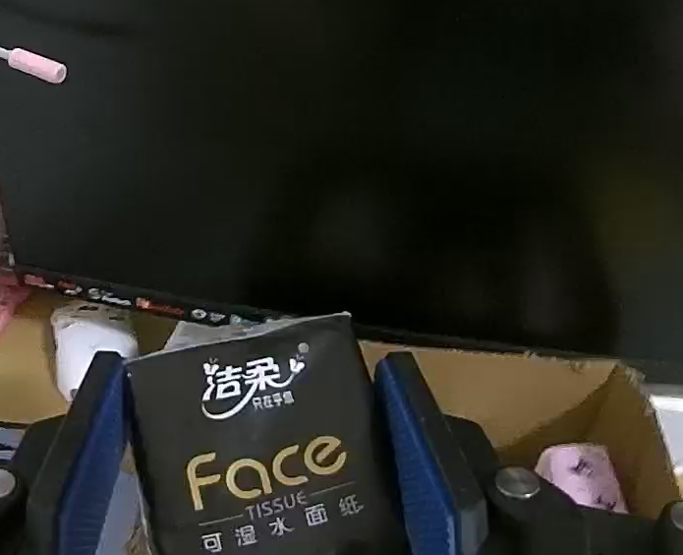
From the camera's point of view, how much farther is point 295,207 than point 190,35? (Unit: m)
0.048
Is point 516,430 more in the foreground than point 224,431?
no
For point 339,90 and point 376,237, whose distance to the camera is larger?
point 376,237
In three-dimensional space, how far apart are point 516,430 and point 224,431? (Unit: m)
0.277
